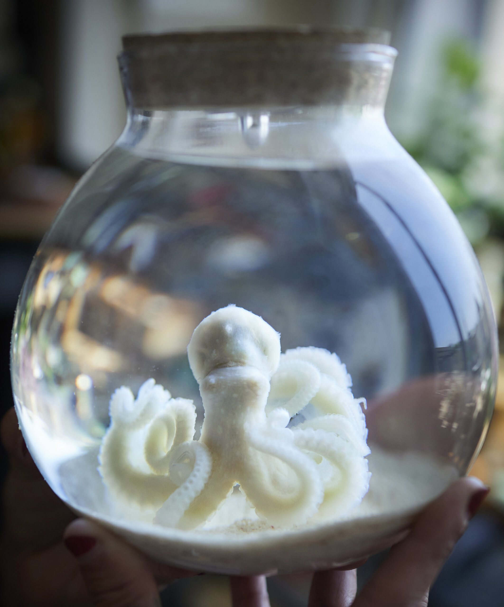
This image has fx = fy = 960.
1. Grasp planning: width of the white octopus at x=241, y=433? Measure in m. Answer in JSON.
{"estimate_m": 0.079}
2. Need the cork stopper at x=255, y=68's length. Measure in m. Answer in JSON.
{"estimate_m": 0.076}
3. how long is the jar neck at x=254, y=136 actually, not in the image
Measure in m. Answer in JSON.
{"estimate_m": 0.080}
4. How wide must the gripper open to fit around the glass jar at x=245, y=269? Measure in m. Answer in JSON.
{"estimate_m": 0.144}
